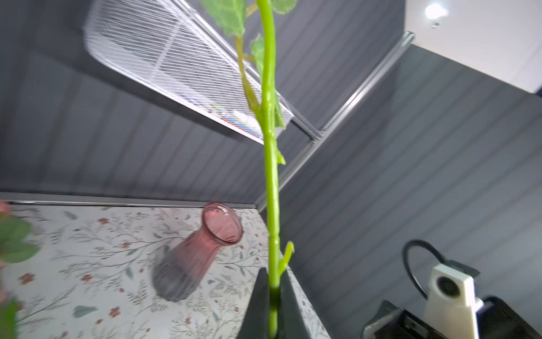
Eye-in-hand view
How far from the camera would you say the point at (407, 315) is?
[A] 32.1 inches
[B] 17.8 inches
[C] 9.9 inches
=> C
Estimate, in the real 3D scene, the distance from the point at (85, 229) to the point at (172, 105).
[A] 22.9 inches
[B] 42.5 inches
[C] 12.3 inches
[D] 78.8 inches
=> C
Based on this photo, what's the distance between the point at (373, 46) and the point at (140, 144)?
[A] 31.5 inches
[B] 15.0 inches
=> A
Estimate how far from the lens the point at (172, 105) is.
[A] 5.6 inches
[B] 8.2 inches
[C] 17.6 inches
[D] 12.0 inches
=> C
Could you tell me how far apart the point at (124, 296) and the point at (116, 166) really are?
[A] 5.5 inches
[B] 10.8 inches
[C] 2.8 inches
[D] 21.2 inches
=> B
